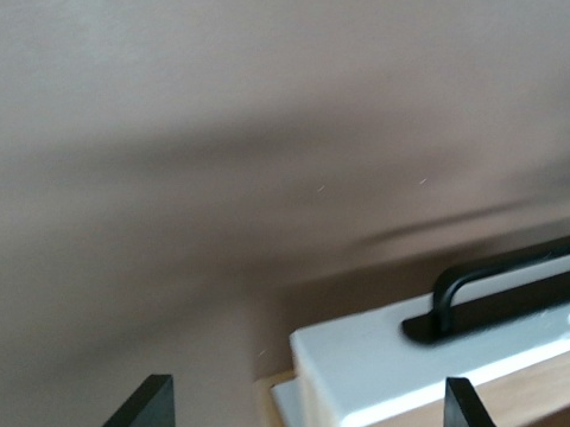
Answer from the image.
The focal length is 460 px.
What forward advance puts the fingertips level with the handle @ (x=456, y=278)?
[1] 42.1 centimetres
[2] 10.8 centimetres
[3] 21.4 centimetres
2

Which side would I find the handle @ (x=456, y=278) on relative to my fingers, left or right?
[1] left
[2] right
2

